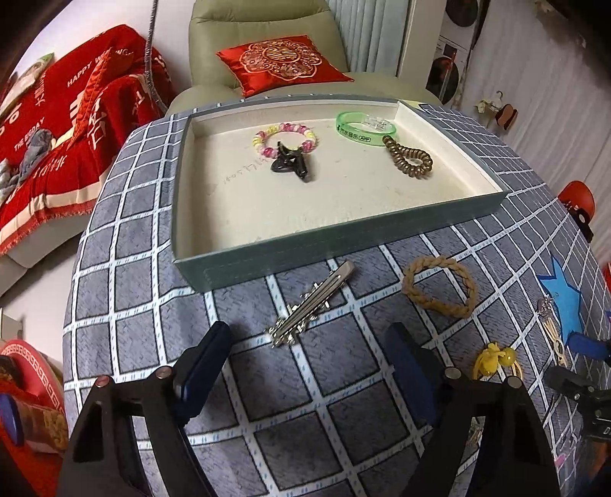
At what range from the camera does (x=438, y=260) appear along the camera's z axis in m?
0.151

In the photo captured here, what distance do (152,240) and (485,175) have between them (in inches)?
12.75

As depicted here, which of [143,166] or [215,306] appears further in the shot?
[143,166]

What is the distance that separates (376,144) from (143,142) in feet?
0.997

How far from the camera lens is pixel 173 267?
13.8 cm

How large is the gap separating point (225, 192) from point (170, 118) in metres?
0.249

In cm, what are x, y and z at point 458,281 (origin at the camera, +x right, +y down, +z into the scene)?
(10.9, 1.4, 14.7)

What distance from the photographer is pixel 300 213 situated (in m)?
0.166

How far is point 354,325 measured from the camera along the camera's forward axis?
0.126m

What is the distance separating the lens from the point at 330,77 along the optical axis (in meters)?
0.669

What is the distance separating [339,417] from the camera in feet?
0.322

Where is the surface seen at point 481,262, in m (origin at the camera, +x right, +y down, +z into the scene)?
(0.143, 0.000, 0.157)

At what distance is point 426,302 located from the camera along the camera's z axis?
0.425ft

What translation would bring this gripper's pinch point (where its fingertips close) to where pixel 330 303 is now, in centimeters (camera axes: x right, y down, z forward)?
(1.3, -1.1, 0.2)

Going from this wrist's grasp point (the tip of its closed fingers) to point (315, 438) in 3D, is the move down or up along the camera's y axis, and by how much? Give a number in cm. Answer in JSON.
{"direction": "down", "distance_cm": 5.1}

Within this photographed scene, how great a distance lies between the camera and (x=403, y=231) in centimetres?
15.1

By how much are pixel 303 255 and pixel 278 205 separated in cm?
5.5

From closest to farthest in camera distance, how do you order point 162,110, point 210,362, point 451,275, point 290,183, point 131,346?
point 210,362, point 131,346, point 451,275, point 290,183, point 162,110

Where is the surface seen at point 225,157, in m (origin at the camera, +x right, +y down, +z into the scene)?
(-0.081, -0.101, 0.203)

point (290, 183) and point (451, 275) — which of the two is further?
point (290, 183)

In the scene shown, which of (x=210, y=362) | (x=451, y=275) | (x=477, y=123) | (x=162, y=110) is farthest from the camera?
(x=162, y=110)

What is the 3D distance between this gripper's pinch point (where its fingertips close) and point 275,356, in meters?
0.027

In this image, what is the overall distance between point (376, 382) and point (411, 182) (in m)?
0.177

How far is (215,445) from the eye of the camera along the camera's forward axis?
0.085 m

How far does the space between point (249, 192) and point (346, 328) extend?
12.4 centimetres

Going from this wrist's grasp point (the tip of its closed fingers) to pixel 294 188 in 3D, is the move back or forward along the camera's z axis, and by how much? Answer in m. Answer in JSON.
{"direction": "forward", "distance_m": 0.050}

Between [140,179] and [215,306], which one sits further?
[140,179]
